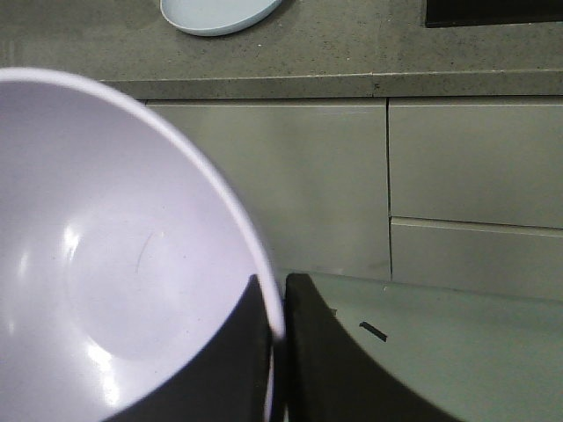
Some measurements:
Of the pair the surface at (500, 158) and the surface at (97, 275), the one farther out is the surface at (500, 158).
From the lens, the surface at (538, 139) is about 610 millimetres away.
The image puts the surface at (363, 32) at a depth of 609 millimetres.
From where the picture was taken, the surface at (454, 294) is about 1181 millimetres away.
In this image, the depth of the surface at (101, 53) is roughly 727 millimetres.
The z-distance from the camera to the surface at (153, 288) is 154 millimetres.
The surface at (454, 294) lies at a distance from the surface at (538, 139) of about 675 millimetres.
